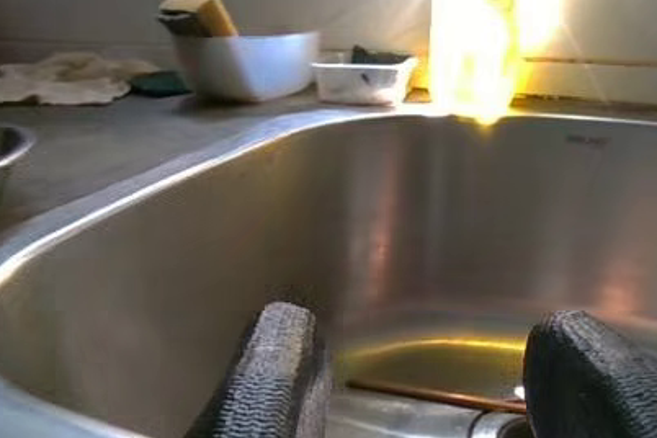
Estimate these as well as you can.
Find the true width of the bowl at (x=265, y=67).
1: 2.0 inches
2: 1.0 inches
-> 1
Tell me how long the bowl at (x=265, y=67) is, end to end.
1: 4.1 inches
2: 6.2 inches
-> 1
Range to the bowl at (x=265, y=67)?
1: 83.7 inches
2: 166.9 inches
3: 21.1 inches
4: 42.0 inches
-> 3
